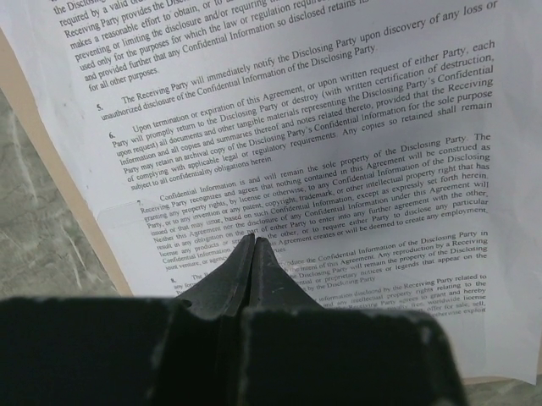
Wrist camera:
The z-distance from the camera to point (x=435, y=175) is 14.6 cm.
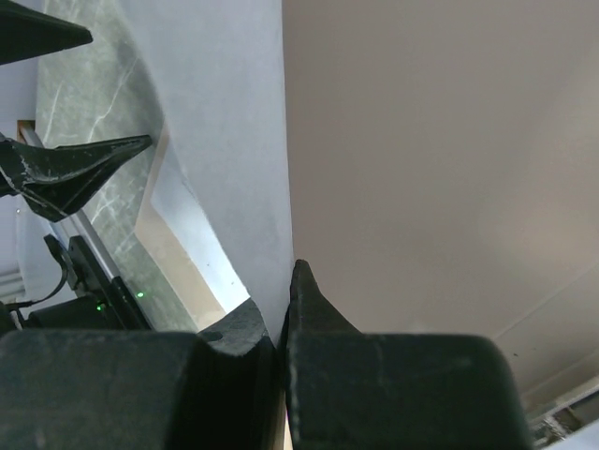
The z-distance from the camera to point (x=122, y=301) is 36.3 cm.
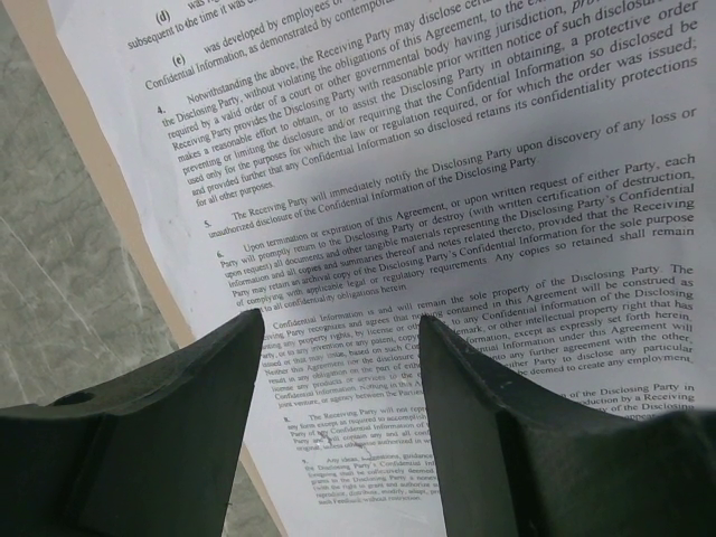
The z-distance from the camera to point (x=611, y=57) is 12.2 cm.
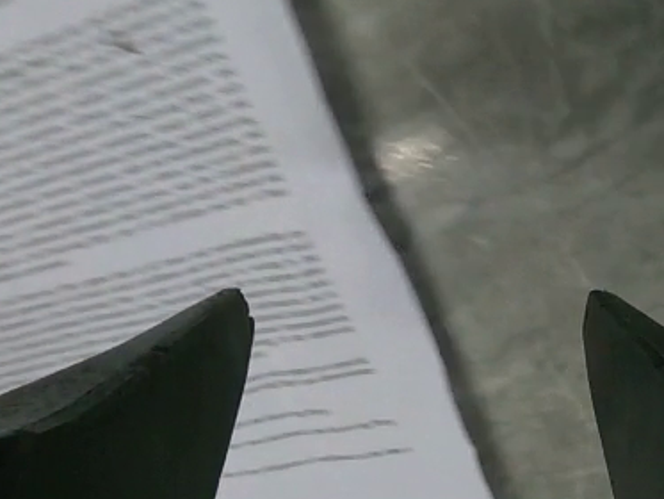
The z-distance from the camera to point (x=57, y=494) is 8.3 cm.
